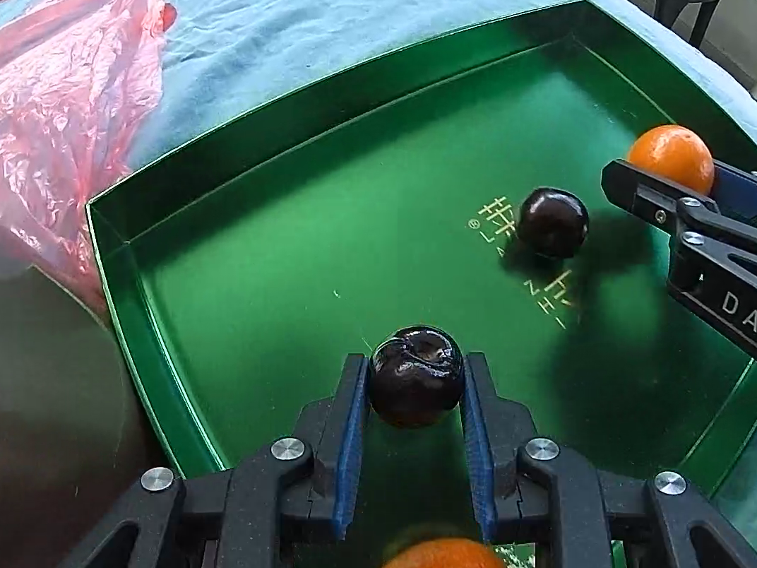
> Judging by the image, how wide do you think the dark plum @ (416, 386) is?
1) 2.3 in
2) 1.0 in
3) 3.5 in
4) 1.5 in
2
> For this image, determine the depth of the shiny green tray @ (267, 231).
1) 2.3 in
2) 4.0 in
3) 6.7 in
3
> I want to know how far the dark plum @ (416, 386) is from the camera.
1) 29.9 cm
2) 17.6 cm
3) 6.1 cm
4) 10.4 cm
4
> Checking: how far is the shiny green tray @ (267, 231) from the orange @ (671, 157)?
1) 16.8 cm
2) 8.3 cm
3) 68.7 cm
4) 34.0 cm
1
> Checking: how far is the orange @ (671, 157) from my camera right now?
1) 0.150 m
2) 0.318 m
1
